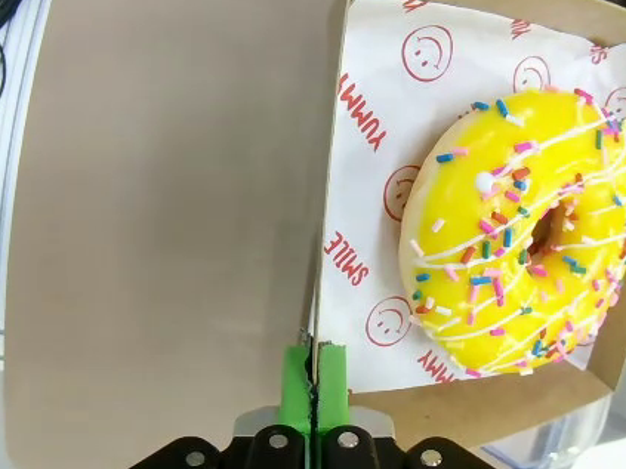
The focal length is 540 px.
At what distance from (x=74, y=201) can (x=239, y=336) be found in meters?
0.178

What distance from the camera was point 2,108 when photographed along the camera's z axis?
48.5 cm

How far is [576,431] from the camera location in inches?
14.53

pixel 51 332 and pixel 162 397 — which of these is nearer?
pixel 51 332

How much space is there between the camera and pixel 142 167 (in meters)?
0.410

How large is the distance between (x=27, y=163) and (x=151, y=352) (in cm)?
18.5

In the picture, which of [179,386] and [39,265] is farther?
[179,386]

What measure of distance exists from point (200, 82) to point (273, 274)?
0.173 meters

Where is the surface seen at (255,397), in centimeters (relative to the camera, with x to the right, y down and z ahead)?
(-5.1, 14.6, 46.3)

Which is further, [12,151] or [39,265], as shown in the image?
[12,151]

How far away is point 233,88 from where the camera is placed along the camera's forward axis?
1.405ft

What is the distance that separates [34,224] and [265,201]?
0.192m

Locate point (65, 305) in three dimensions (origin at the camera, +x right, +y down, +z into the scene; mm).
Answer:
(-199, 57, 399)

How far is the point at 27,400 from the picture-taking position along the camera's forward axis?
393mm

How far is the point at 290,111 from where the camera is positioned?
1.469ft

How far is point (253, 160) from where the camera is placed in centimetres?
44.1

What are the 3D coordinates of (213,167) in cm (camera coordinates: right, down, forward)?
(-8.1, -5.4, 43.0)

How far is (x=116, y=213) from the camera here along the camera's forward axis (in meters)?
0.406

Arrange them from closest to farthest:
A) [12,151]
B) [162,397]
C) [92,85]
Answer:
[92,85] → [162,397] → [12,151]

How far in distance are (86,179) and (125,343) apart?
0.452 ft

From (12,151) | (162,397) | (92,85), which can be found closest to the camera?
(92,85)

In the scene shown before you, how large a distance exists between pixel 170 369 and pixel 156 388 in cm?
2.2

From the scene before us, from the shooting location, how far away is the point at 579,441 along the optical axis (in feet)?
1.233
